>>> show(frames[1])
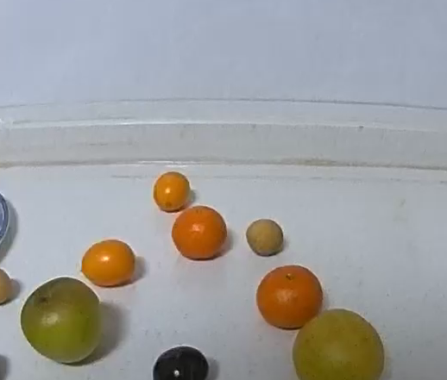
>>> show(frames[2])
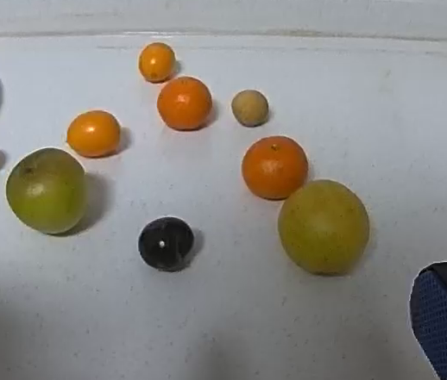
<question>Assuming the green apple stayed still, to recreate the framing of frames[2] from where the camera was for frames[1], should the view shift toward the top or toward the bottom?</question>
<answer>Toward the bottom.</answer>
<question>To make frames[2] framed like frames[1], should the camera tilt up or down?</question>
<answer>Up.</answer>
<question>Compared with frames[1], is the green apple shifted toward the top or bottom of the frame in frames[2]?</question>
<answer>Top.</answer>
